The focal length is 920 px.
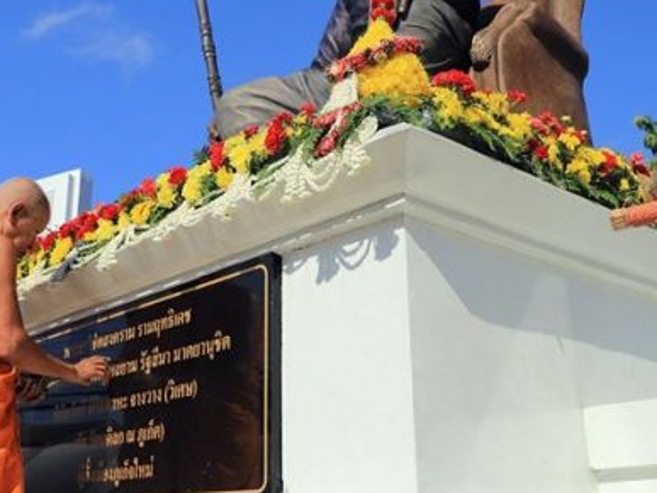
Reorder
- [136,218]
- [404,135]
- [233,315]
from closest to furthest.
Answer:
[404,135] < [233,315] < [136,218]

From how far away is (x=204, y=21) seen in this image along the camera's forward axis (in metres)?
6.99

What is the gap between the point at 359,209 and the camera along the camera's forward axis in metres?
2.67

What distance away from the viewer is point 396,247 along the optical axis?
2564mm

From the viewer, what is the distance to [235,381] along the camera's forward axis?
2.96 meters

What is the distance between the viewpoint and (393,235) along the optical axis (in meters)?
2.58

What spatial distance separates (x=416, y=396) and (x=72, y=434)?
189cm

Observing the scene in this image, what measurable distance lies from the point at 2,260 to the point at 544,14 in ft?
8.63

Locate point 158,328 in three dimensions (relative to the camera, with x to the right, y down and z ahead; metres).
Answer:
(-0.63, 0.30, 3.39)

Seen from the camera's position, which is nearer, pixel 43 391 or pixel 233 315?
pixel 233 315

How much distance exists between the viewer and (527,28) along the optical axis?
4128 millimetres

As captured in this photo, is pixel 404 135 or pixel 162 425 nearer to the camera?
pixel 404 135

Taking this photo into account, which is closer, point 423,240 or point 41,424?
point 423,240

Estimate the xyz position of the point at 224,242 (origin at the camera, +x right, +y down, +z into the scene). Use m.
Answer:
(-0.35, -0.01, 3.14)

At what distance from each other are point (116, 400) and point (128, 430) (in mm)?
165

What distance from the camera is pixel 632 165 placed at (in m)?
3.61

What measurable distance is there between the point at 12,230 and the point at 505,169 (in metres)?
1.82

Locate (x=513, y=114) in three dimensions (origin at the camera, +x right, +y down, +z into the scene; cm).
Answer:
(61, -44, 310)

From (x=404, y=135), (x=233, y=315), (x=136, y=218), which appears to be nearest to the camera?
(x=404, y=135)

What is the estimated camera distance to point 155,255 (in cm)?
345

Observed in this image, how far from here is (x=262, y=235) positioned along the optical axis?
9.84ft

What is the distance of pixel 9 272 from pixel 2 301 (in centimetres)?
11

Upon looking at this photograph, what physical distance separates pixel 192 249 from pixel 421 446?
1246 mm
